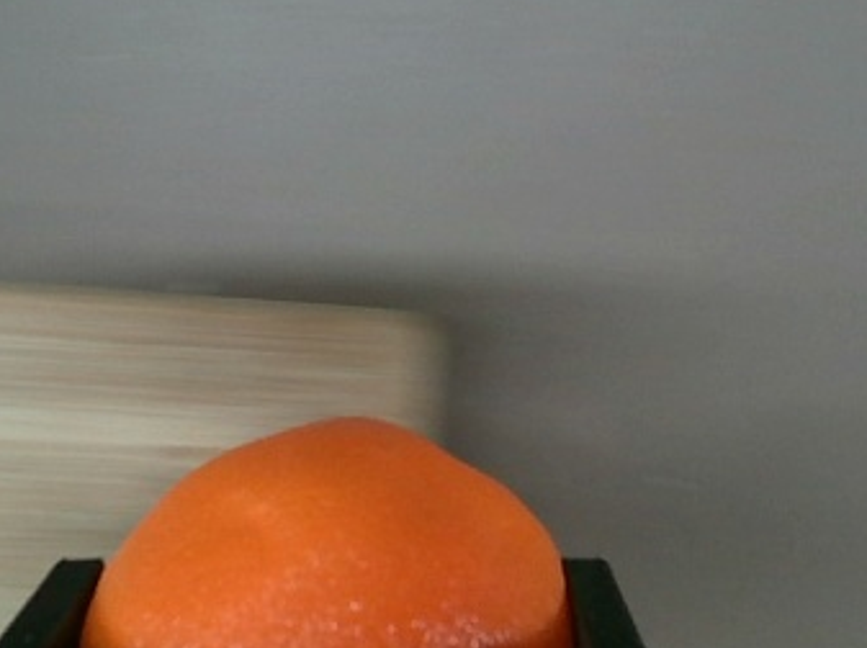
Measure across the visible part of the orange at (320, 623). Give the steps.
Physical size ≈ 6.6 cm
Endpoints: (88, 623), (569, 623)
Apparent size = 569 - 88 = 481 px
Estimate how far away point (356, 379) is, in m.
0.24
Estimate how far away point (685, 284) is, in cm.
26.1
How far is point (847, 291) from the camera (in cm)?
26.3
